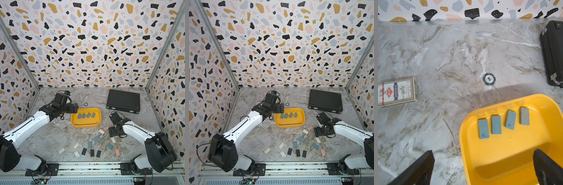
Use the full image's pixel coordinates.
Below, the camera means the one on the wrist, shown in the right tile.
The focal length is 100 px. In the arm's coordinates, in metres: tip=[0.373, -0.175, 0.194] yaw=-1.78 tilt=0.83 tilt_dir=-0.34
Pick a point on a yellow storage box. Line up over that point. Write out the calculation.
Yellow storage box: at (505, 153)
Spot straight below the gripper: (473, 143)
Gap right in the image ≈ 0.081 m
Gap up in the image ≈ -0.023 m
Image right, in the arm's axes = (cos(yaw), sin(yaw)) = (cos(-1.78), sin(-1.78)) = (-0.208, -0.978)
Image up, in the arm's axes = (-sin(yaw), cos(yaw)) = (0.978, -0.208)
Move = gap right · image right + gap up · image up = 0.081 · (-0.208, -0.978) + (-0.023) · (0.978, -0.208) = (-0.039, -0.074) m
New position = tip + move = (0.373, -0.175) + (-0.039, -0.074) = (0.334, -0.249) m
Length of the move = √((-0.039)² + (-0.074)²) = 0.084 m
Already lined up (within 0.02 m)? 0.084 ≥ 0.02, so no
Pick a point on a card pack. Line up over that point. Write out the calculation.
Card pack: at (395, 92)
Spot straight below the gripper: (473, 143)
Gap right in the image ≈ -0.198 m
Gap up in the image ≈ 0.113 m
Image right, in the arm's axes = (cos(yaw), sin(yaw)) = (cos(-1.78), sin(-1.78)) = (-0.208, -0.978)
Image up, in the arm's axes = (-sin(yaw), cos(yaw)) = (0.978, -0.208)
Move = gap right · image right + gap up · image up = -0.198 · (-0.208, -0.978) + 0.113 · (0.978, -0.208) = (0.152, 0.170) m
New position = tip + move = (0.373, -0.175) + (0.152, 0.170) = (0.525, -0.005) m
Length of the move = √(0.152² + 0.170²) = 0.228 m
Already lined up (within 0.02 m)? 0.228 ≥ 0.02, so no
